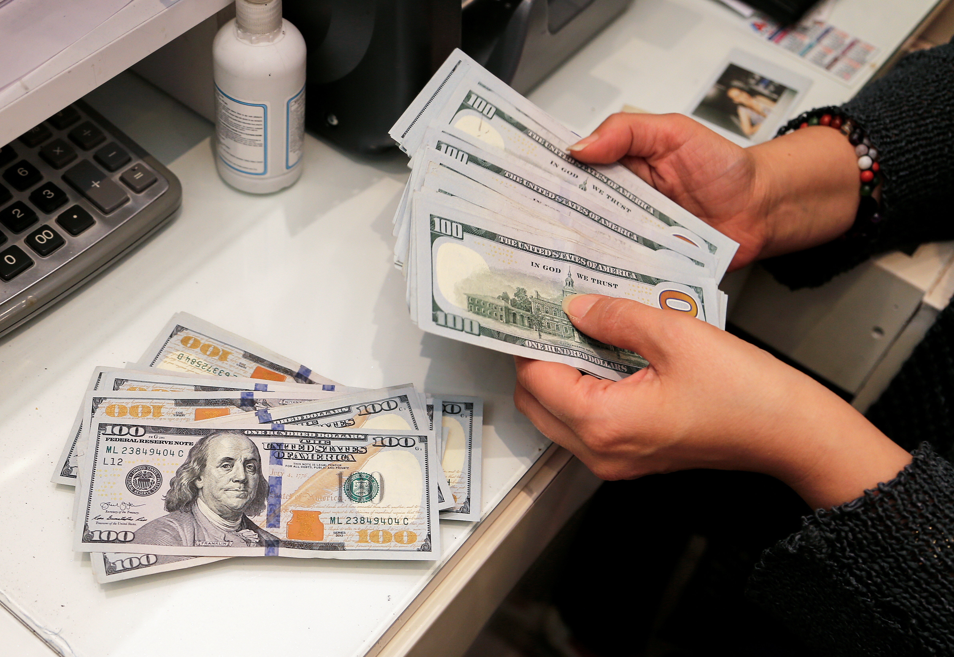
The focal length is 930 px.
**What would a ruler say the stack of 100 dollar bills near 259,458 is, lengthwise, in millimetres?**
168

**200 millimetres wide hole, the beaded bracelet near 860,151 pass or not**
Yes

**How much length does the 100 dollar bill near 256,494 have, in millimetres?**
141

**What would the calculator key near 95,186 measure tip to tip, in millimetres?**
29

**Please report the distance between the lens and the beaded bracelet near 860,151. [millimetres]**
501

